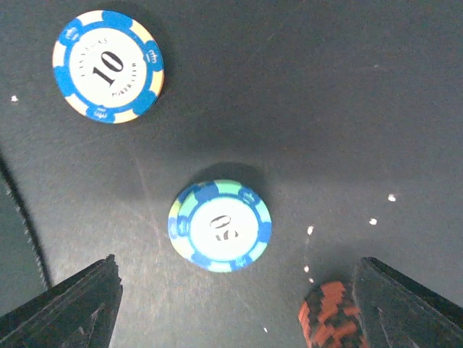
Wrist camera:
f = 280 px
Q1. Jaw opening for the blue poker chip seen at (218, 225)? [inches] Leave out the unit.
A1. 1.7

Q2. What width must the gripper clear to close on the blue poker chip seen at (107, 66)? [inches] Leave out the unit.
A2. 1.6

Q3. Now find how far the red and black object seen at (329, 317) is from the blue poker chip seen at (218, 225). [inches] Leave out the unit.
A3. 2.5

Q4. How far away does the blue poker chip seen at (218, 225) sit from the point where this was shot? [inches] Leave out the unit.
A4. 4.6

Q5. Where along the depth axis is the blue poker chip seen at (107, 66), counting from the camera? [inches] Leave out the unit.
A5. 4.1

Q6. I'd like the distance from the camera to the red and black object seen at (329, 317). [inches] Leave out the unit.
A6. 4.8

